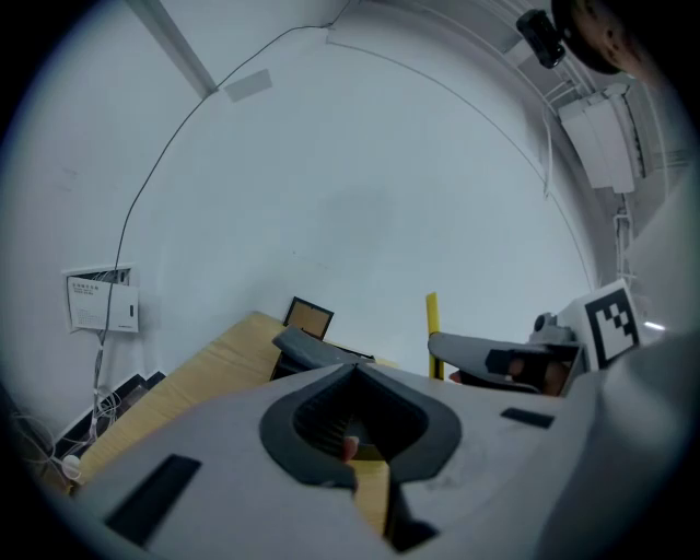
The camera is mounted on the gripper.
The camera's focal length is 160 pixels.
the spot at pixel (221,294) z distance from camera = 52 cm
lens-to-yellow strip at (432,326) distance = 16 cm
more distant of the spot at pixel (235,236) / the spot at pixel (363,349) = The spot at pixel (363,349)
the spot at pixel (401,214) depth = 57 cm
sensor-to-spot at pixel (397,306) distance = 61 cm
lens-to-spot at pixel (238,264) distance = 52 cm
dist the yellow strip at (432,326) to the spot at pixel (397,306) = 46 cm
